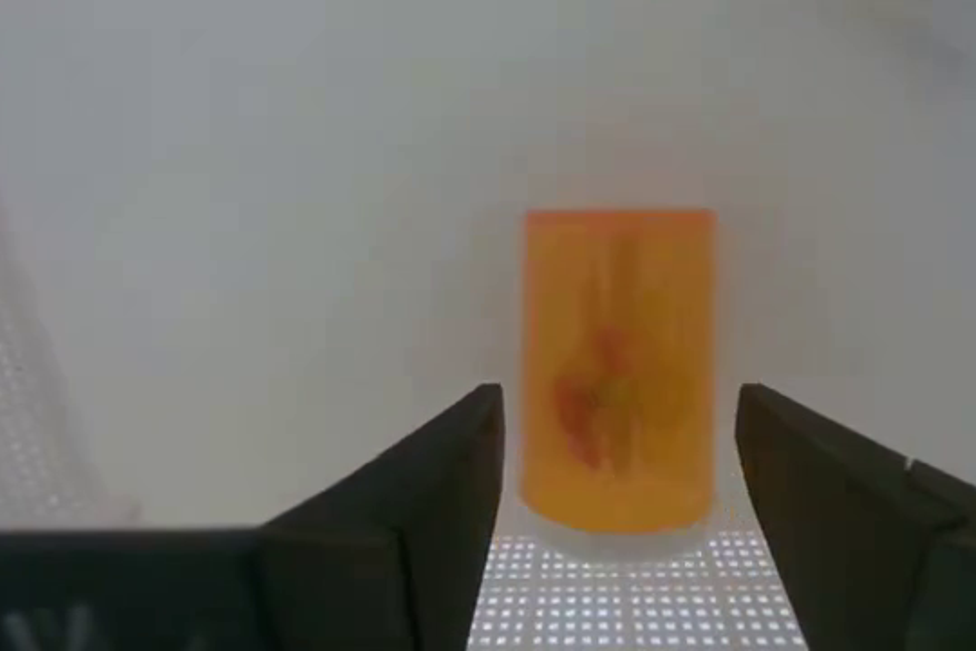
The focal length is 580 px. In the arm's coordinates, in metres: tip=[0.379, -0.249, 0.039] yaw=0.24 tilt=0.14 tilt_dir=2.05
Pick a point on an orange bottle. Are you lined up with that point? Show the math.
Orange bottle: at (622, 367)
Where the gripper would land: (604, 371)
Error right in the image ≈ 0.004 m
Error up in the image ≈ 0.001 m
Image right, in the arm's axes = (cos(yaw), sin(yaw)) = (cos(0.24), sin(0.24)) = (0.971, 0.238)
Image up, in the arm's axes = (-sin(yaw), cos(yaw)) = (-0.238, 0.971)
Move = error right × image right + error up × image up = 0.004 × (0.971, 0.238) + 0.001 × (-0.238, 0.971) = (0.004, 0.002) m
Goal = tip + move = (0.379, -0.249) + (0.004, 0.002) = (0.383, -0.247) m
Length of the move = √(0.004² + 0.002²) = 0.004 m
Lined up (within 0.02 m)? 0.004 < 0.02, so yes
